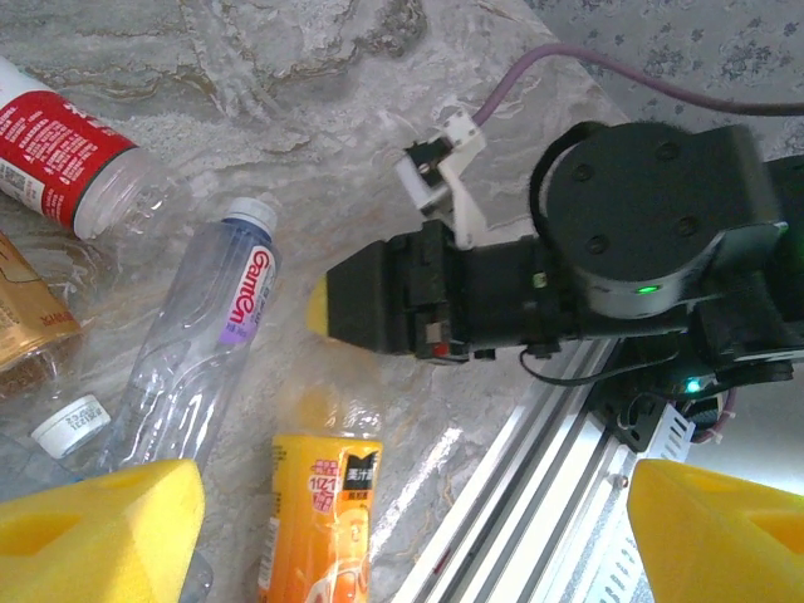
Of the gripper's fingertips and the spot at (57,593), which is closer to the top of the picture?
the gripper's fingertips
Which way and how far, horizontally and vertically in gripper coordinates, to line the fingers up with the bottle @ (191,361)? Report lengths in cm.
12.1 cm to the left / 7.3 cm down
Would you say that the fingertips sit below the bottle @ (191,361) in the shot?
yes
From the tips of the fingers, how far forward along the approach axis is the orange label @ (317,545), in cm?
10.0 cm
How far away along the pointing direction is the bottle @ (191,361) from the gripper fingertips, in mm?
158 mm
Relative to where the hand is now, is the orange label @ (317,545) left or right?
left
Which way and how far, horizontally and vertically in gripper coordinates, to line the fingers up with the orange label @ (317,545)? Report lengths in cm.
4.8 cm to the left / 14.5 cm down
